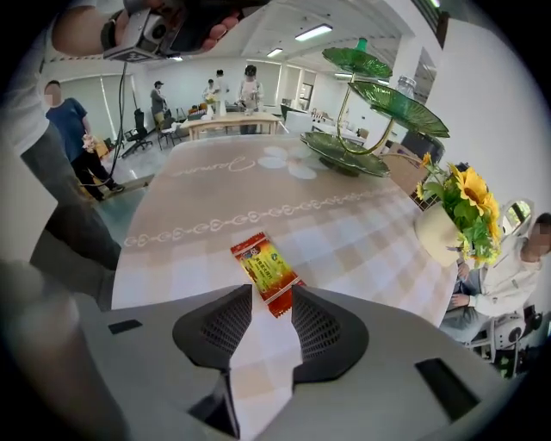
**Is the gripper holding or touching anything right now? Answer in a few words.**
Nothing clearly held

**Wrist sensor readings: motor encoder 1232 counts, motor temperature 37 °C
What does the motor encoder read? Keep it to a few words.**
1232 counts

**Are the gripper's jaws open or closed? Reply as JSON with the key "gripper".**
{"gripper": "open"}

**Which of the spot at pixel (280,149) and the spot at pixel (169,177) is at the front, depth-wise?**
the spot at pixel (169,177)

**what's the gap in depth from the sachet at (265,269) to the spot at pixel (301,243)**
2.9cm

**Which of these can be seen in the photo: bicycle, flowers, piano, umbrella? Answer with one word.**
Flowers

